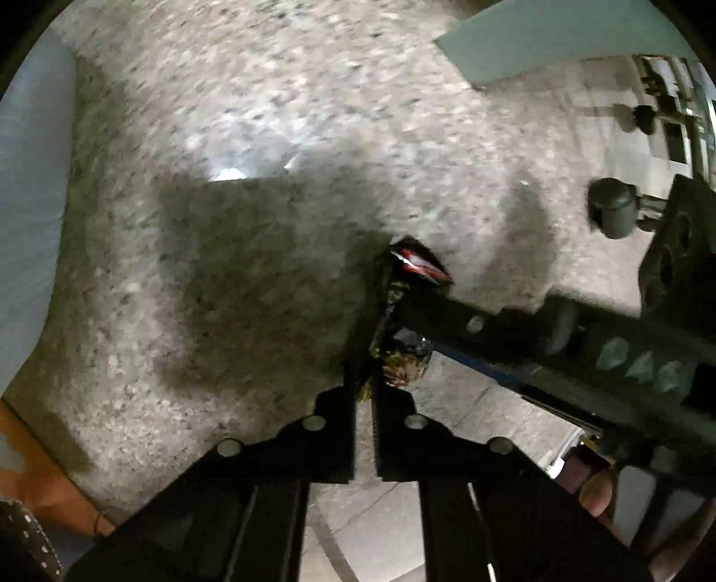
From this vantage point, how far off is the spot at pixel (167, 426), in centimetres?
About 10.8 centimetres.

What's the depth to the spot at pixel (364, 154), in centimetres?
Estimated at 10.6 centimetres.

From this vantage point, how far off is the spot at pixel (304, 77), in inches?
3.3 inches or so.

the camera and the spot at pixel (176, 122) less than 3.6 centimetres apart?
no

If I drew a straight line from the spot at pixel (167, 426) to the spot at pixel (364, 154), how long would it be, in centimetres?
It's about 16.5 centimetres.

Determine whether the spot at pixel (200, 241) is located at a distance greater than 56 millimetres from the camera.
yes

